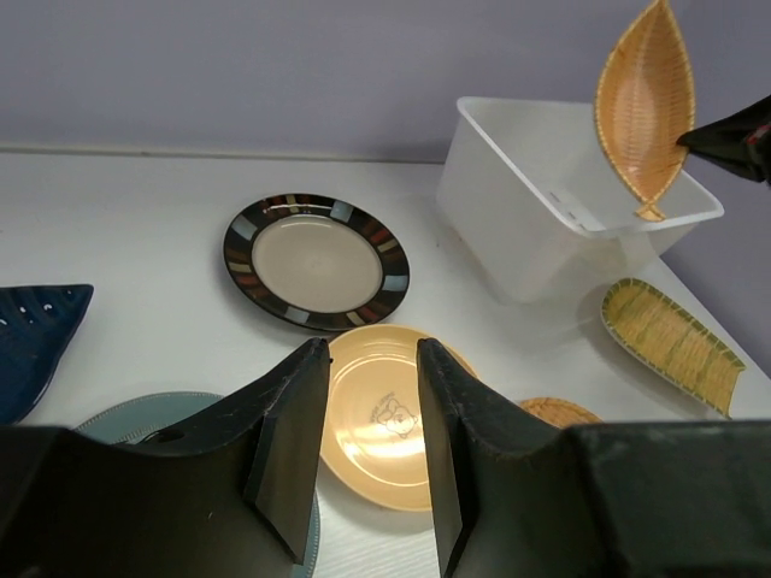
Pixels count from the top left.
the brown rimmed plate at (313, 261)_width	22 centimeters.
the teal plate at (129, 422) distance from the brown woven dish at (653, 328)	68 centimeters.
